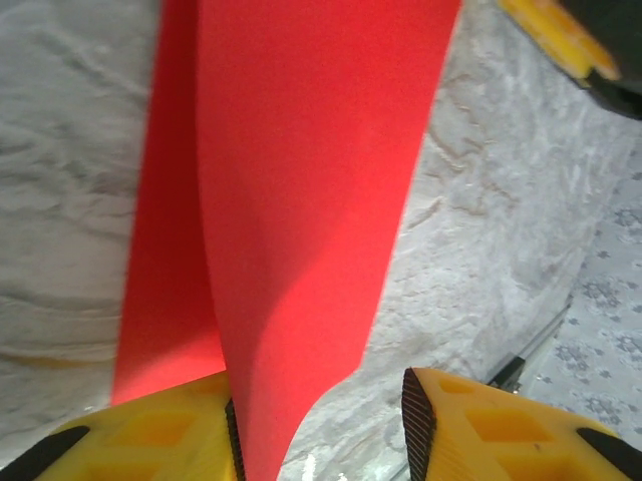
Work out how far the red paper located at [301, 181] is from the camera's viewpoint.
About 10.7 cm
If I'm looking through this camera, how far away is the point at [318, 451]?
About 17.9 cm
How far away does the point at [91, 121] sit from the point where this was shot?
About 6.9 cm
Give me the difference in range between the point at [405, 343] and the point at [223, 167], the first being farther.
About 11.4 cm
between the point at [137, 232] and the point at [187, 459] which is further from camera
The point at [137, 232]
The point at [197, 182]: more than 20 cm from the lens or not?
No
